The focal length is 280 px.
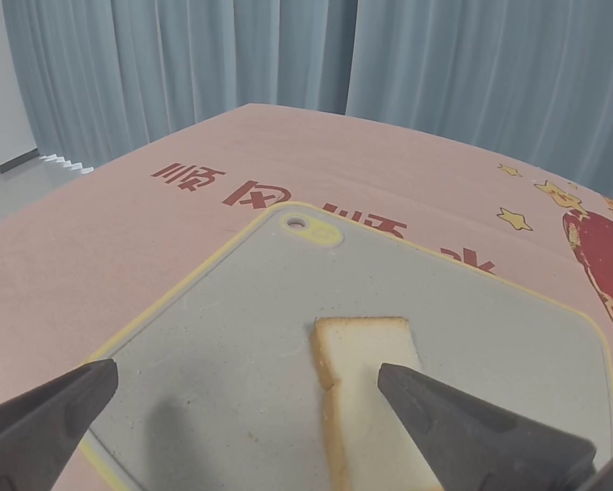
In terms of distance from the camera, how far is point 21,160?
6.229 ft

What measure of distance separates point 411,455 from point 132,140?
72.25 inches

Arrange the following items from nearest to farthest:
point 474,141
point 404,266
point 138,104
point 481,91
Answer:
point 404,266
point 481,91
point 474,141
point 138,104

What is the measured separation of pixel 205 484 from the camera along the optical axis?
0.248 ft

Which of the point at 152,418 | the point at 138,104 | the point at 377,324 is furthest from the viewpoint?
the point at 138,104

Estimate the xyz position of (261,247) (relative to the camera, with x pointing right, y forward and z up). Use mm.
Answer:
(-28, 174, -1)

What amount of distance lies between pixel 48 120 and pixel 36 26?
2.795 feet

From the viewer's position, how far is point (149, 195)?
0.215 m

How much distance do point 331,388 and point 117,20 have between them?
68.12 inches

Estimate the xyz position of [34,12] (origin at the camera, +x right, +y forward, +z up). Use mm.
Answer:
(-1890, 1002, 1723)

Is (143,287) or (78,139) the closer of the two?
(143,287)

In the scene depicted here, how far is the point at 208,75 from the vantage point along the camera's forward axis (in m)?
1.034

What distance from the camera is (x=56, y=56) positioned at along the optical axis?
119.5cm

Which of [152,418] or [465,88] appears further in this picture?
[465,88]

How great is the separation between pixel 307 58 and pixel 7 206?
238.2 centimetres

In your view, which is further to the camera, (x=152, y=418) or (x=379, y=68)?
(x=379, y=68)

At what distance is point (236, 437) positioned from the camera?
0.091 metres

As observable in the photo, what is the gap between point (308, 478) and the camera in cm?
8.3

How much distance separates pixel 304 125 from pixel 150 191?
26.0cm

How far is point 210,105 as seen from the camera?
112.2cm

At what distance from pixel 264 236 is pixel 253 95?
104.0 cm

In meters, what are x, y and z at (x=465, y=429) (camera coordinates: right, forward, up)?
(0.044, 0.065, -0.049)

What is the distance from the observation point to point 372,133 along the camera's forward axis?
39.4cm
